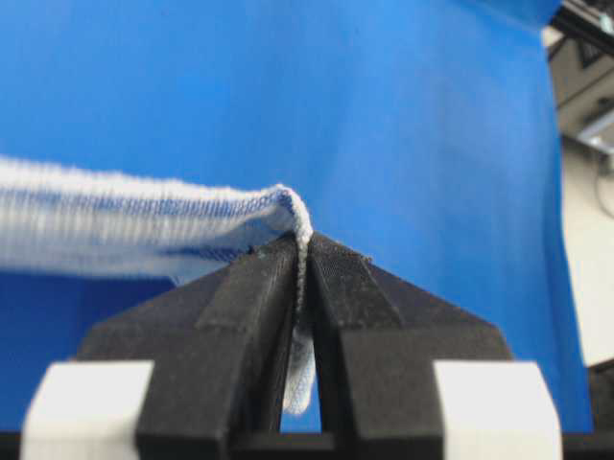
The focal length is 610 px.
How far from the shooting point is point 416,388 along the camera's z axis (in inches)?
3.17

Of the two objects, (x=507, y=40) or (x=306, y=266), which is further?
(x=507, y=40)

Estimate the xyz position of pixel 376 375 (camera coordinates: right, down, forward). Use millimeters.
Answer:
(11, 21, 87)

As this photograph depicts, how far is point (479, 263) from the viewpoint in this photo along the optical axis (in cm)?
37.1

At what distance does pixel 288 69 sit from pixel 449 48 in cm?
15.0

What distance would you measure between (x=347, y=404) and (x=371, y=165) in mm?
287

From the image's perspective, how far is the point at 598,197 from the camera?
1.76 meters

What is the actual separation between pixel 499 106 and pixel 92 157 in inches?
11.80

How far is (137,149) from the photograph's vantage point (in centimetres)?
29.5

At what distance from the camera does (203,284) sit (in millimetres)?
116

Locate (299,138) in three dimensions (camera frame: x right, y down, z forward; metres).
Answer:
(0.002, -0.050, 0.346)

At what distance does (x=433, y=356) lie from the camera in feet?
0.29

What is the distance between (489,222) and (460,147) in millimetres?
56

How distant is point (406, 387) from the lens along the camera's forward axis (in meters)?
0.08

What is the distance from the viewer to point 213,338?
0.299ft

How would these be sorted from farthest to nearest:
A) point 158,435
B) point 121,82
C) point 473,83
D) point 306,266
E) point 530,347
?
point 473,83 → point 530,347 → point 121,82 → point 306,266 → point 158,435

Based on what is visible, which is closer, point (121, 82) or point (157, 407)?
point (157, 407)

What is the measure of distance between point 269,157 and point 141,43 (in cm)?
9.0

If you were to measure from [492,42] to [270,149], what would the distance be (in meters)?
0.24

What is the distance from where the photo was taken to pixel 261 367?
0.10 meters

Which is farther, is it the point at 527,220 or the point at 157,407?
the point at 527,220

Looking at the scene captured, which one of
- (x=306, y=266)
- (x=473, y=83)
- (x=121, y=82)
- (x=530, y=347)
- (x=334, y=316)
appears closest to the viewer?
(x=334, y=316)

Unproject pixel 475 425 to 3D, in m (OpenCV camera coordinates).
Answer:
(0.021, 0.024, 0.072)
